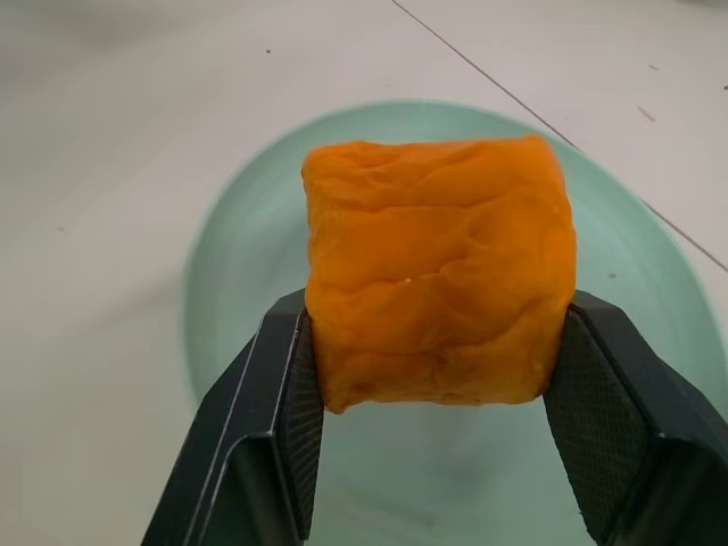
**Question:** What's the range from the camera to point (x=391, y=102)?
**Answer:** 227 mm

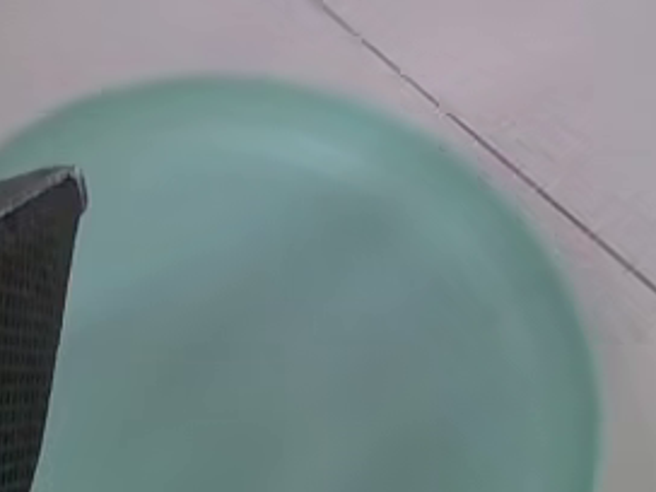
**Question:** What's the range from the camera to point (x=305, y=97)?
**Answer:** 334 mm

